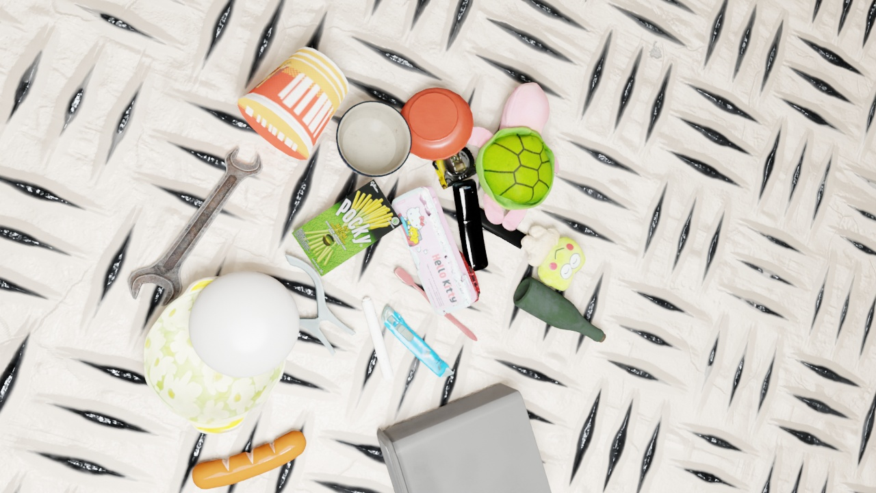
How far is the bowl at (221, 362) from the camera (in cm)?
90.1
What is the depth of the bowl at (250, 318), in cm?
86.3
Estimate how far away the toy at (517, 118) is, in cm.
102.3
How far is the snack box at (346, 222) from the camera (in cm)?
95.7
